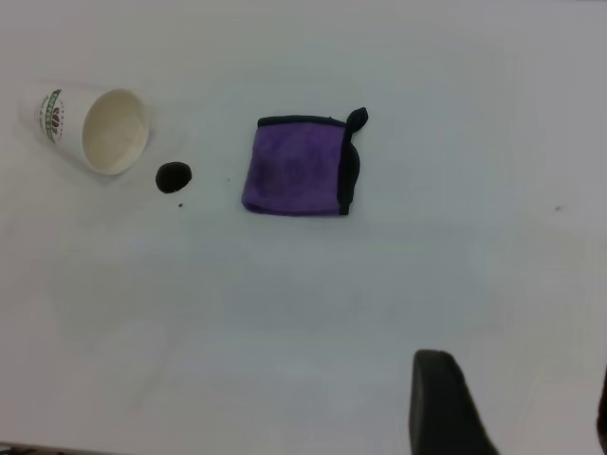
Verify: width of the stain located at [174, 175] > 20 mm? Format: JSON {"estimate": true}
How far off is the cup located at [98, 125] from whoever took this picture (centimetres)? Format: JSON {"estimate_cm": 59.2}
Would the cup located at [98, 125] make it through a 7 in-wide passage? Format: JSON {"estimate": true}
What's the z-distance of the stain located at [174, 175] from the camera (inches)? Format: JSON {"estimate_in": 24.1}
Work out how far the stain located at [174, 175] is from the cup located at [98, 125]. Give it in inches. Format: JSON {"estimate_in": 3.5}
